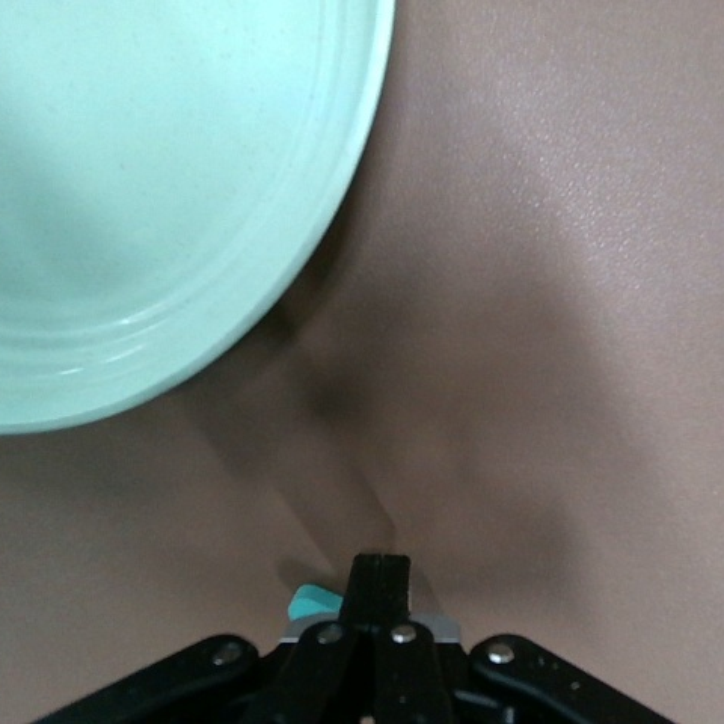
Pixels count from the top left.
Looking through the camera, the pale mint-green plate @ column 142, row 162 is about 14.2 centimeters away.
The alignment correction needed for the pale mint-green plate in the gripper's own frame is 5.7 centimeters to the left and 11.4 centimeters up.
